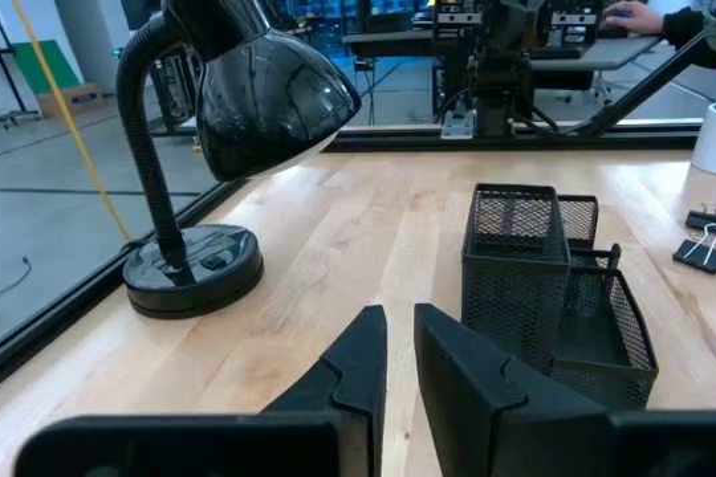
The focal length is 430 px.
- If this picture were rotated 180 degrees, would the black desk lamp seen at column 279, row 100 end up to the right or left of the clip seen at column 710, row 260?
- Right
- Would denying that the clip seen at column 710, row 260 is to the right of the black desk lamp seen at column 279, row 100 be a mistake?
- Yes
